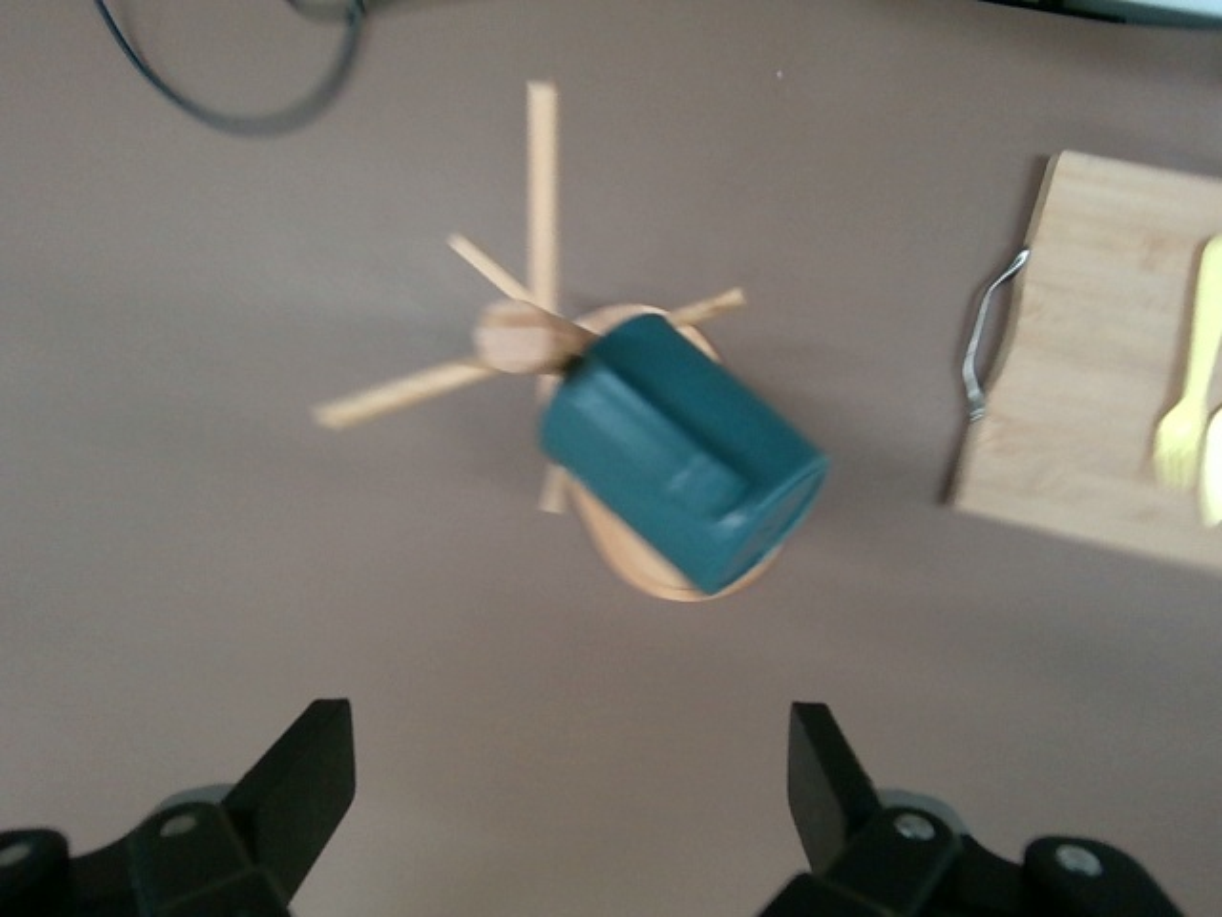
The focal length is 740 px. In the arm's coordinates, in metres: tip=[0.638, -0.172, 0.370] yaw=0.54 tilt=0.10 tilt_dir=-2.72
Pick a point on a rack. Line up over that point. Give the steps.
Rack: pixel (520, 339)
Going straight down, the gripper lands at: (654, 512)
Error right in the picture ≈ -0.027 m
Error up in the picture ≈ 0.098 m
Picture right, in the arm's axes = (cos(yaw), sin(yaw)) = (cos(0.54), sin(0.54)) = (0.858, 0.514)
Picture up, in the arm's axes = (-sin(yaw), cos(yaw)) = (-0.514, 0.858)
Move = error right * picture right + error up * picture up = -0.027 * (0.858, 0.514) + 0.098 * (-0.514, 0.858) = (-0.074, 0.070) m
New position = tip + move = (0.638, -0.172) + (-0.074, 0.070) = (0.564, -0.102) m
Length of the move = sqrt((-0.074)^2 + 0.070^2) = 0.102 m
Lined up already (within 0.02 m)? 0.102 >= 0.02, so no
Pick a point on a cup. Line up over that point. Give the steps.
Cup: pixel (678, 449)
Going straight down, the gripper lands at: (654, 512)
Error right in the picture ≈ 0.023 m
Error up in the picture ≈ 0.060 m
Picture right, in the arm's axes = (cos(yaw), sin(yaw)) = (cos(0.54), sin(0.54)) = (0.858, 0.514)
Picture up, in the arm's axes = (-sin(yaw), cos(yaw)) = (-0.514, 0.858)
Move = error right * picture right + error up * picture up = 0.023 * (0.858, 0.514) + 0.060 * (-0.514, 0.858) = (-0.011, 0.063) m
New position = tip + move = (0.638, -0.172) + (-0.011, 0.063) = (0.627, -0.109) m
Length of the move = sqrt((-0.011)^2 + 0.063^2) = 0.064 m
Lined up already (within 0.02 m)? 0.064 >= 0.02, so no
